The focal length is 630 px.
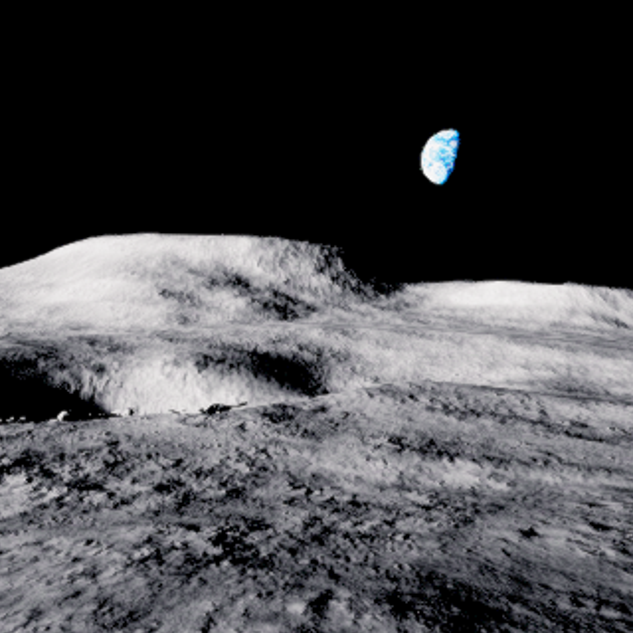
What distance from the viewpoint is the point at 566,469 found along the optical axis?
34.1 metres

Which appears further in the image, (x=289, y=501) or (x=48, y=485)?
(x=48, y=485)

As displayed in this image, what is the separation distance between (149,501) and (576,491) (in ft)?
63.9

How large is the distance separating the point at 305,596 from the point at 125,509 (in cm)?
1659

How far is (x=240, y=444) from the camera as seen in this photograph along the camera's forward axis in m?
44.1

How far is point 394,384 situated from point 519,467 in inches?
1631

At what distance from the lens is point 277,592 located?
13153 mm

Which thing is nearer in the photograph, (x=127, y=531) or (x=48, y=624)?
(x=48, y=624)

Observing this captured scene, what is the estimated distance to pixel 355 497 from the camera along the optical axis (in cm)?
2793

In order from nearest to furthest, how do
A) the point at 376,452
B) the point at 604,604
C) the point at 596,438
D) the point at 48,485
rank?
the point at 604,604 < the point at 48,485 < the point at 376,452 < the point at 596,438

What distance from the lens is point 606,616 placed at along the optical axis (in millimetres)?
10617

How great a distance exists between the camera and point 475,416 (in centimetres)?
5560

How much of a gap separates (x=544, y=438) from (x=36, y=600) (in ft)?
130

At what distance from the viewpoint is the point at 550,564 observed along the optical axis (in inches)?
574

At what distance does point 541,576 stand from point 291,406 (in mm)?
47637

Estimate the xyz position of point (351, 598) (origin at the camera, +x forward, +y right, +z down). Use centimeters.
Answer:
(1241, 74, 570)

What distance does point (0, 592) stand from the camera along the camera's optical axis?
569 inches

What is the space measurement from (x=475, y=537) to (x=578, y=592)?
231 inches

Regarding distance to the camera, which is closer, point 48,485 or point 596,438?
point 48,485

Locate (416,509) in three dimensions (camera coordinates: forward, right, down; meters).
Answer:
(24.18, 3.99, 7.72)

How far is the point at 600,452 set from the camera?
3979 cm

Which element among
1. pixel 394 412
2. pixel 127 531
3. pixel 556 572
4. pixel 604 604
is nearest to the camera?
pixel 604 604

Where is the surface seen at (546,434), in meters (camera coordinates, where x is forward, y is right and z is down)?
(47.58, 18.41, 9.64)
